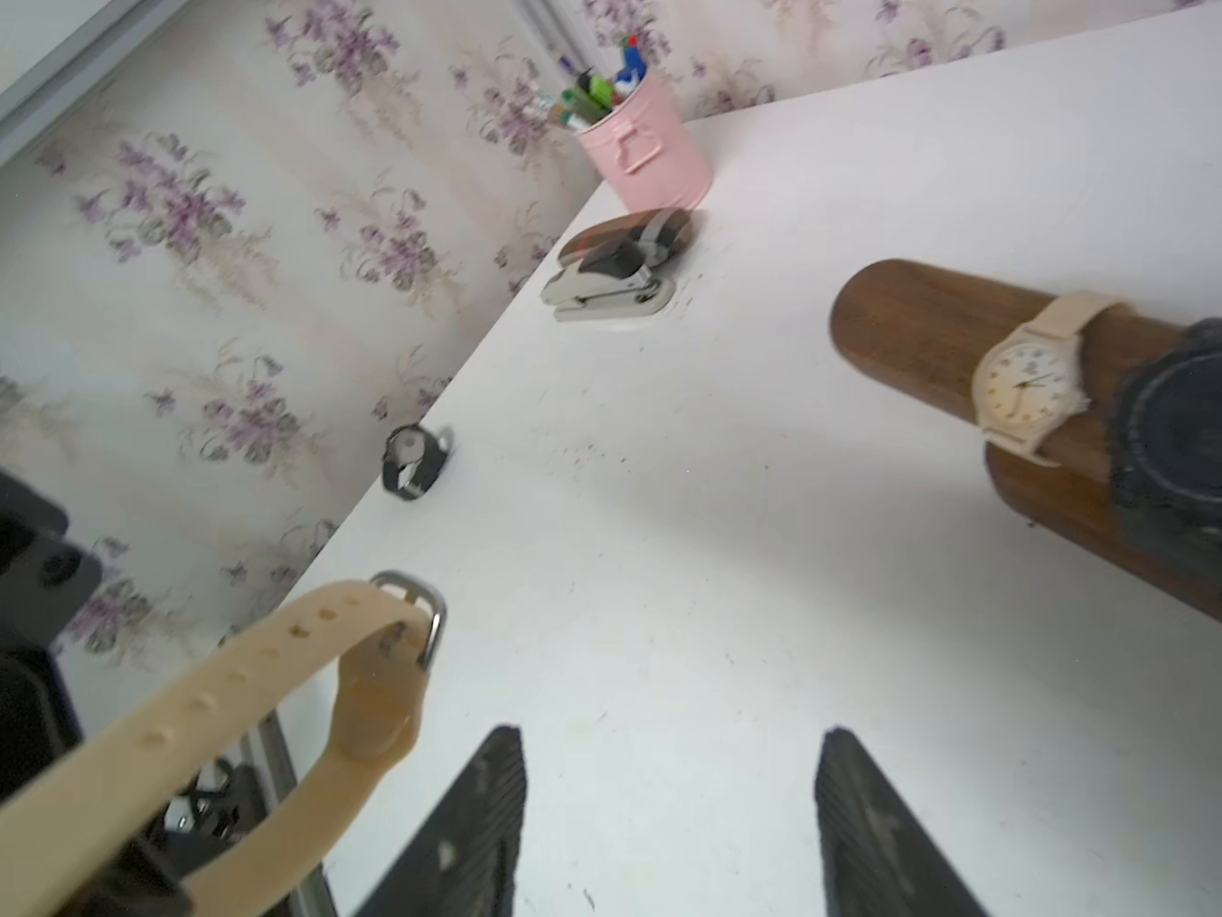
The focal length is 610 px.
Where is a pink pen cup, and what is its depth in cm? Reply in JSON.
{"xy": [649, 161], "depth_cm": 56.0}
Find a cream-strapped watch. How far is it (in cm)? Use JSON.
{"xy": [1029, 391], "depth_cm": 20.2}
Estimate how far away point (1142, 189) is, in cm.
32.8
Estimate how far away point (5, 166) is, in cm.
49.2
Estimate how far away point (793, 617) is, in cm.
30.2
